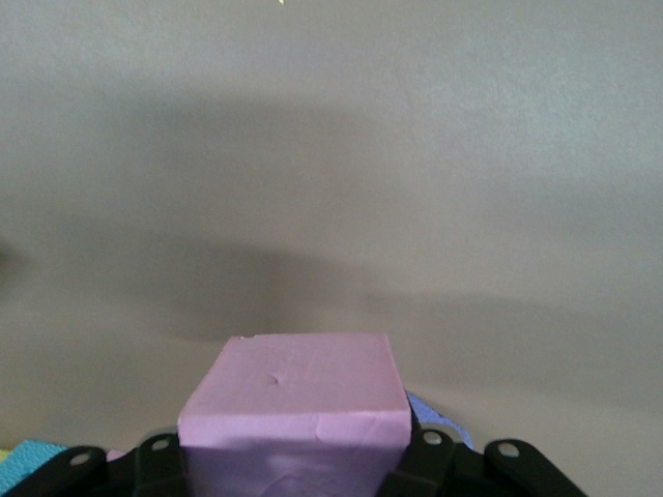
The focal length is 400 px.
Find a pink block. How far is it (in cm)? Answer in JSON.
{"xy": [293, 414], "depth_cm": 10.8}
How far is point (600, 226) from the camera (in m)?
0.232
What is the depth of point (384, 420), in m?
0.108
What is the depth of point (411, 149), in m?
0.227
